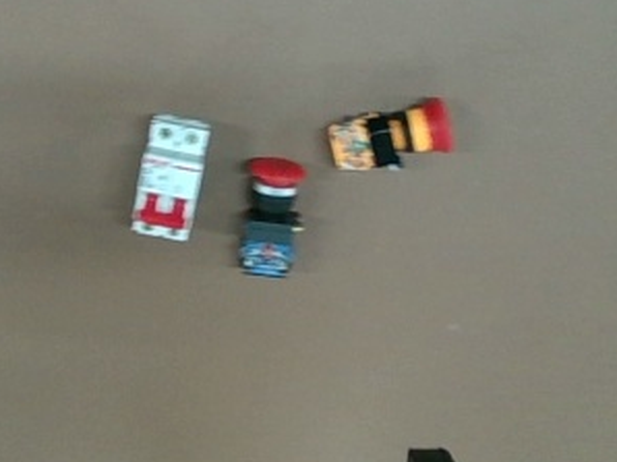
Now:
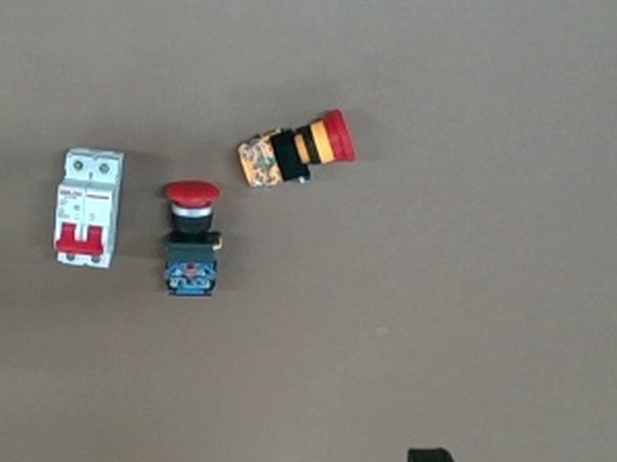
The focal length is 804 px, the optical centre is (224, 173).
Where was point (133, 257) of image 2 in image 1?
[210, 232]
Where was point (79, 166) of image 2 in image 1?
[166, 134]
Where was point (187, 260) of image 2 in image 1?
[266, 239]
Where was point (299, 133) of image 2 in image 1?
[394, 119]
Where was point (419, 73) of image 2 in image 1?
[525, 66]
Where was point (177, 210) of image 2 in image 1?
[260, 187]
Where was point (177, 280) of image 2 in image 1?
[252, 259]
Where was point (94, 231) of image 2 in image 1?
[177, 203]
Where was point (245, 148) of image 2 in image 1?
[336, 129]
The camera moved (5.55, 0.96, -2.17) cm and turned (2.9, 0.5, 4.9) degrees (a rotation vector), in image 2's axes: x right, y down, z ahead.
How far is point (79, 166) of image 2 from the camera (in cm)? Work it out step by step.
Match in image 1: (166, 134)
Lens distortion: small
With the camera's turn undone = (166, 134) rotated by (-2.9, -0.5, -4.9) degrees = (158, 180)
Parallax in x = 158 - 79 = 79 px
Pixels from centre = 158 - 224 = -66 px
Depth = (focal length * move right - pixels from centre * move ahead) / parallax = (804 * 5.55 - (-66) * (-2.17)) / 79 = (4462.2 - 143.22) / 79 = 4318.98 / 79 = 54.7 cm
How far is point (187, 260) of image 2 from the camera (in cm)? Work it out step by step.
Match in image 1: (266, 239)
Lens distortion: small
With the camera's turn undone = (266, 239) rotated by (-2.9, -0.5, -4.9) degrees = (266, 277)
Parallax in x = 266 - 187 = 79 px
Pixels from centre = 266 - 224 = 42 px
Depth = (focal length * move right - pixels from centre * move ahead) / parallax = (804 * 5.55 - 42 * (-2.17)) / 79 = (4462.2 - (-91.14)) / 79 = 4553.34 / 79 = 57.6 cm
